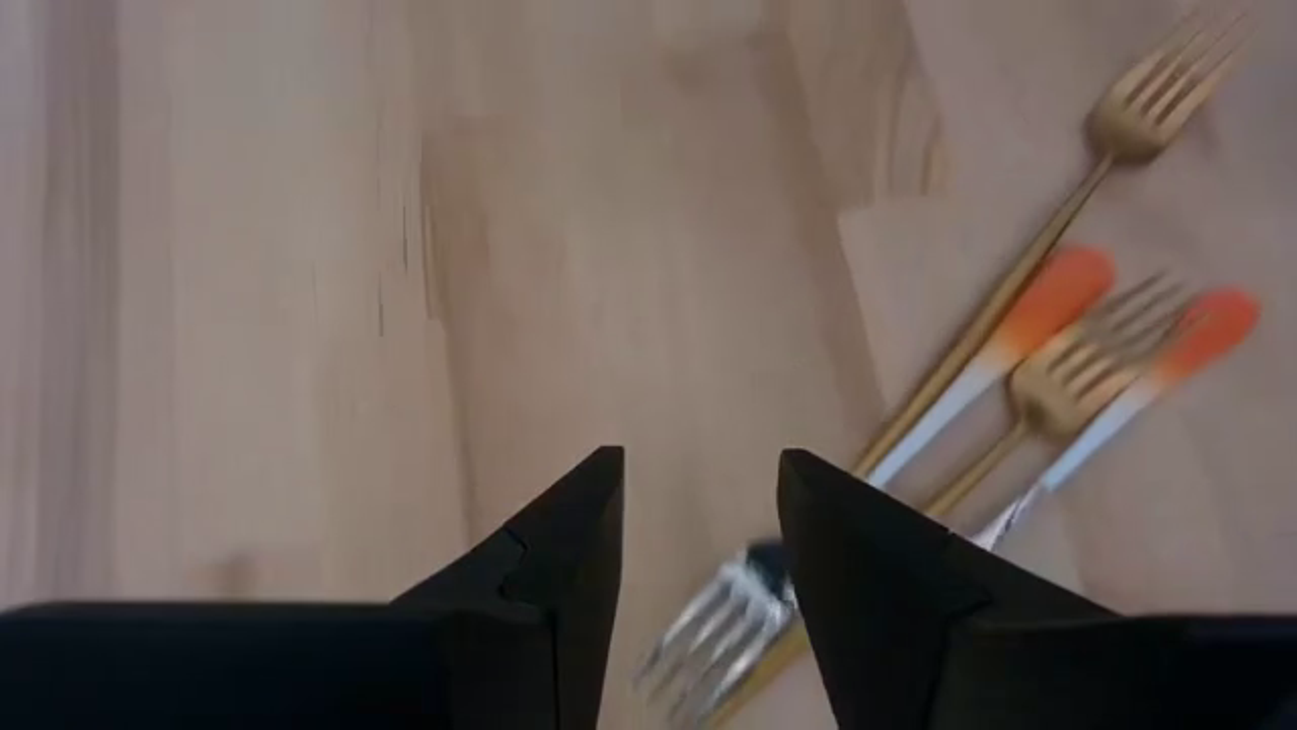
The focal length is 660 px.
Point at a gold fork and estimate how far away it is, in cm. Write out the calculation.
Position in the image: (1087, 363)
Edges: (1020, 366), (1081, 430)
Size in the image = √((1081 − 1020)² + (430 − 366)²) = 88 px
Actual size ≈ 2.8 cm
Distance = focal length × actual size / size in the image = 660 × 2.8 / 88 = 21.0 cm
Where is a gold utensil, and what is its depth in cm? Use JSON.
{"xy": [1156, 98], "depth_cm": 23.0}
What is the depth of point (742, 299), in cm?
22.2
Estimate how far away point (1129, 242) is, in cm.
22.5
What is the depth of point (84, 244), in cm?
23.1
